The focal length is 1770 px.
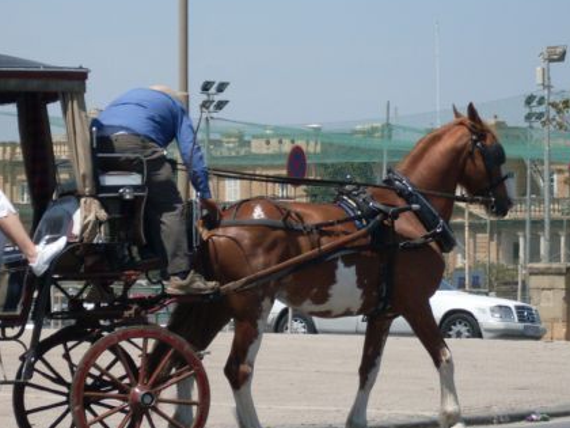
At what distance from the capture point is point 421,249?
43.6 feet

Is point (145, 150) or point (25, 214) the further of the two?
point (25, 214)

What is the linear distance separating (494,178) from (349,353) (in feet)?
27.8

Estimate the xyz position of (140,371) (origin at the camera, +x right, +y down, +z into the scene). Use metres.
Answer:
(-0.95, 1.04, 11.66)

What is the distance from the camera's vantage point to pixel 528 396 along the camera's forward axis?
18539mm

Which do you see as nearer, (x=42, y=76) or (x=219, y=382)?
(x=42, y=76)

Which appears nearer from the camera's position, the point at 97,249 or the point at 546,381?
the point at 97,249

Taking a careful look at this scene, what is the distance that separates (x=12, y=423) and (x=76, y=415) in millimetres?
3641

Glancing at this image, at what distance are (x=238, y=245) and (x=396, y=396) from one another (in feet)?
19.0

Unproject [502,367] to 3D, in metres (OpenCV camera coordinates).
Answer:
(2.66, 1.87, 21.70)

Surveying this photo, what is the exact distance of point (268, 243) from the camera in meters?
12.6

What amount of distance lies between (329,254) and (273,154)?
22.3 m

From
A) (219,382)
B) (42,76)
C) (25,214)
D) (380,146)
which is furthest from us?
(380,146)

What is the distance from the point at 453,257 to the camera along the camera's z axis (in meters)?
76.4

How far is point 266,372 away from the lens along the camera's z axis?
65.4 ft

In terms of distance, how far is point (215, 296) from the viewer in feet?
39.8

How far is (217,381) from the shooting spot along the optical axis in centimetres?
1850

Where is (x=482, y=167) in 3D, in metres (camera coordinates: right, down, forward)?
(1.59, -0.37, 14.34)

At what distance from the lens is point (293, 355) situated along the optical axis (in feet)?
73.3

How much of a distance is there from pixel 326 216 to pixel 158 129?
1718 mm

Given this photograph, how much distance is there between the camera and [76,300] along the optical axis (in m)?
12.0

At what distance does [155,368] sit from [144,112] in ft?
5.68

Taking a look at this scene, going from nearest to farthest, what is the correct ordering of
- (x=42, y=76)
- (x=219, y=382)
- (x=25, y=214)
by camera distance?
(x=42, y=76)
(x=25, y=214)
(x=219, y=382)
